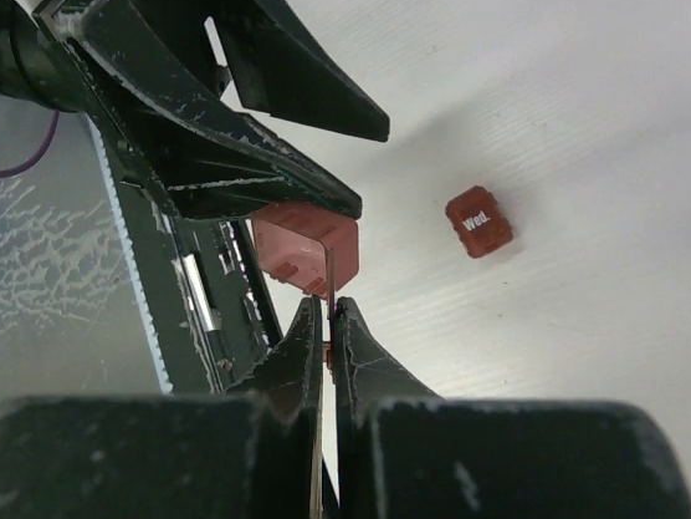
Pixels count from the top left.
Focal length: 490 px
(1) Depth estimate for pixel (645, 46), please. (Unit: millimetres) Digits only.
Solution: 273
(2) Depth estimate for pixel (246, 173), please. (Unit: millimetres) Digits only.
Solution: 187
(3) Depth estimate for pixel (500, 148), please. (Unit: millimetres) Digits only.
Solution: 308
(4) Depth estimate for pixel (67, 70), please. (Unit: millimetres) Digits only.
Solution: 152
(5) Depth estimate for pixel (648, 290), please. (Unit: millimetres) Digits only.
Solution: 272
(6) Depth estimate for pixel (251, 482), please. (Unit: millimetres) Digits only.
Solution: 31
